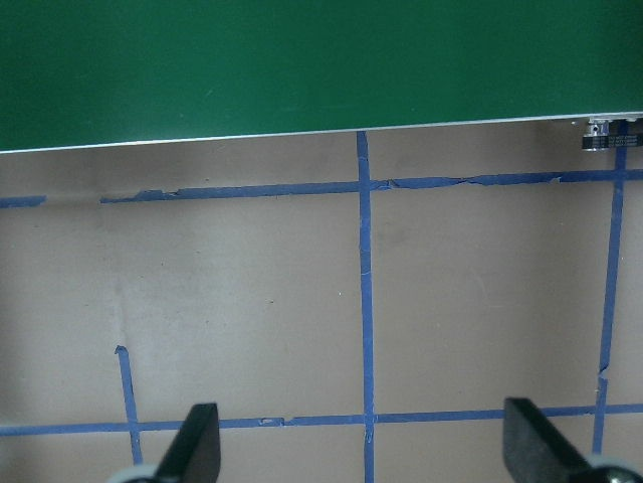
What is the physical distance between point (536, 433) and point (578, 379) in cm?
41.6

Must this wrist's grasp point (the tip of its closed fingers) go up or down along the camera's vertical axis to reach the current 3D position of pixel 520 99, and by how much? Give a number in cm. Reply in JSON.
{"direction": "up", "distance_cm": 16.5}

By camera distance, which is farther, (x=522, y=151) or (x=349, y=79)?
(x=522, y=151)

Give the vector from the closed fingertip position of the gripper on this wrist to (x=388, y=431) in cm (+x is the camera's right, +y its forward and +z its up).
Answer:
(5.5, 32.6, -13.9)

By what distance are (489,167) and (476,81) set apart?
105 millimetres

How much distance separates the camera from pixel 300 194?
0.440 meters

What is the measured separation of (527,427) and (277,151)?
1.140 feet

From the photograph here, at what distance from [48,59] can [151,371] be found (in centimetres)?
29.8

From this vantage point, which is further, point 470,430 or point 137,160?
point 470,430

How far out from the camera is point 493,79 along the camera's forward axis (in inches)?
13.83

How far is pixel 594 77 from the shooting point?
13.77 inches

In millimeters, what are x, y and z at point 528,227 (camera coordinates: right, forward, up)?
(195, 445, 13)

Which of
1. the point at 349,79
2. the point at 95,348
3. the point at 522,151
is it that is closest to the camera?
the point at 349,79

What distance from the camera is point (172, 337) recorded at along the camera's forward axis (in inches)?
18.38

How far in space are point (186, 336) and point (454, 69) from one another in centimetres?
34.5

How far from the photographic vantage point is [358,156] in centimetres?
43.3

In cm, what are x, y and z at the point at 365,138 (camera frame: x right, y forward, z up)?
(3.8, 43.0, 9.5)

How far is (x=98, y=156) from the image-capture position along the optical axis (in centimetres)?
43.3

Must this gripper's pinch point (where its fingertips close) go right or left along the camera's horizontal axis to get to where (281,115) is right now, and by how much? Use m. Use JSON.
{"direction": "left", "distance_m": 0.044}

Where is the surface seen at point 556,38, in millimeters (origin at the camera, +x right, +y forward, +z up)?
(173, 346, 151)

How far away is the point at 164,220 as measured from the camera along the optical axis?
445 millimetres

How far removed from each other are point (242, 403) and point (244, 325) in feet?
0.276

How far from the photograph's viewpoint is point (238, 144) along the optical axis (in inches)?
16.97

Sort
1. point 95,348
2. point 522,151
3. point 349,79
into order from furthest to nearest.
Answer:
point 95,348, point 522,151, point 349,79

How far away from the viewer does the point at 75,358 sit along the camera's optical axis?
472 millimetres

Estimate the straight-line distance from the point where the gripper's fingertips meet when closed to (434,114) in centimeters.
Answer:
26.0
